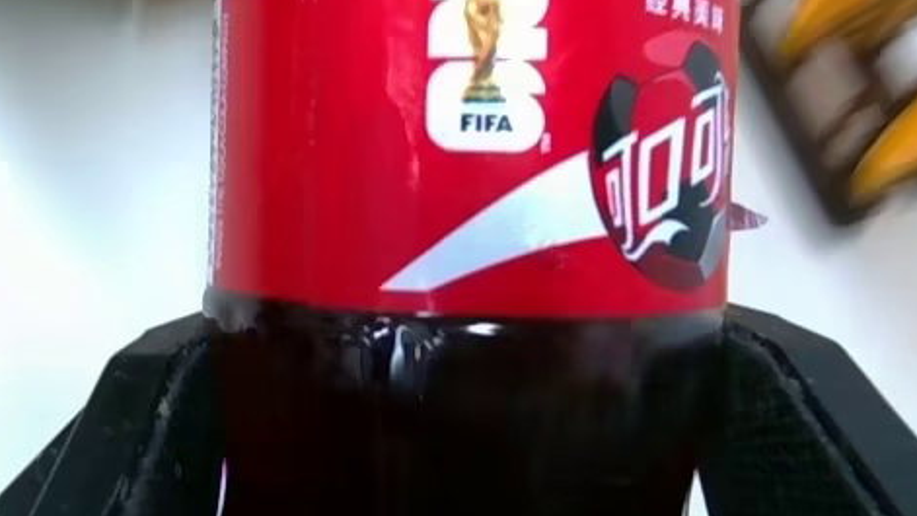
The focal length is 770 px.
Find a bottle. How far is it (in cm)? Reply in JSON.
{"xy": [474, 69], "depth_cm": 6.8}
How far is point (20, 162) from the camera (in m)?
0.214
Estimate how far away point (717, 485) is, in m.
0.085
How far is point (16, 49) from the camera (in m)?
0.223
